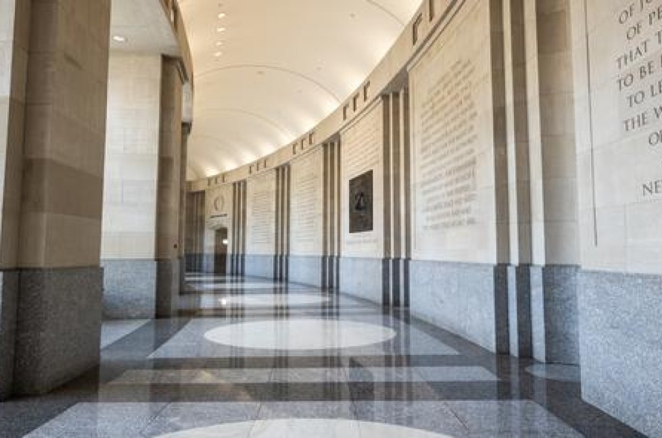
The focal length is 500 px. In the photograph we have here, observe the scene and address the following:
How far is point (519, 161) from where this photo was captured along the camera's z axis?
579 centimetres

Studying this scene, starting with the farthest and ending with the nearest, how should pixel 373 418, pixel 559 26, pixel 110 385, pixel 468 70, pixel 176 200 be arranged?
pixel 176 200, pixel 468 70, pixel 559 26, pixel 110 385, pixel 373 418

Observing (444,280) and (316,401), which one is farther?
(444,280)

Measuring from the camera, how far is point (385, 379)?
4418 mm

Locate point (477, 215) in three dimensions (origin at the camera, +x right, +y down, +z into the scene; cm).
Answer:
(190, -4, 654)

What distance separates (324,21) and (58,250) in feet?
30.6

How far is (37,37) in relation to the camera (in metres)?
4.21

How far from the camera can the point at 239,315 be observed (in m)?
8.93

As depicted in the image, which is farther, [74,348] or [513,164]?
[513,164]

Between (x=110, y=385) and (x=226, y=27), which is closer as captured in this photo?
(x=110, y=385)

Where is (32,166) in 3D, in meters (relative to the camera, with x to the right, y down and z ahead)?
(-2.44, -0.43, 4.11)

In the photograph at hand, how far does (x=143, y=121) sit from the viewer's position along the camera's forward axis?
884cm

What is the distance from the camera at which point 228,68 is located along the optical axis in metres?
15.3

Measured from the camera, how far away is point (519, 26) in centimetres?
590

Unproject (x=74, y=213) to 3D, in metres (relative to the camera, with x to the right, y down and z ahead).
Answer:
(-2.36, -0.05, 4.61)

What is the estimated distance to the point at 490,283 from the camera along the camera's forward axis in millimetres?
5891

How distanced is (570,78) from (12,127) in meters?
5.30

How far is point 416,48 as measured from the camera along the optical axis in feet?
28.6

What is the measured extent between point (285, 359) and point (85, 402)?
6.78 ft

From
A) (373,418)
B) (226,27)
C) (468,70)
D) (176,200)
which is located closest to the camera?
(373,418)

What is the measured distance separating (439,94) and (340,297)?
20.3 ft

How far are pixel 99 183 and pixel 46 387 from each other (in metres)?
2.06

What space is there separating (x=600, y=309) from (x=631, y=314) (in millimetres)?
353
